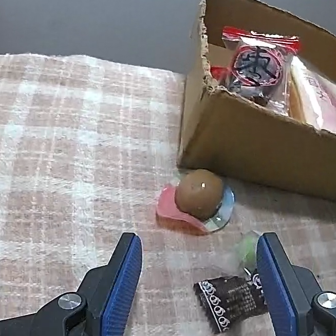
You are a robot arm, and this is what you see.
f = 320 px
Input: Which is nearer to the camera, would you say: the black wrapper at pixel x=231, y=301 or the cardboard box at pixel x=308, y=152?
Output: The black wrapper
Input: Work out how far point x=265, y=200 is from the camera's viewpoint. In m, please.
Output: ~0.201 meters
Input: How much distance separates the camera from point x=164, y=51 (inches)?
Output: ~27.4 inches
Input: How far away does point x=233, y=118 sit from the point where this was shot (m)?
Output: ~0.159 meters
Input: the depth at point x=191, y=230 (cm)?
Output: ~17.4 centimeters
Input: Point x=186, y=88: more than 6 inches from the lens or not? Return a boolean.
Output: True
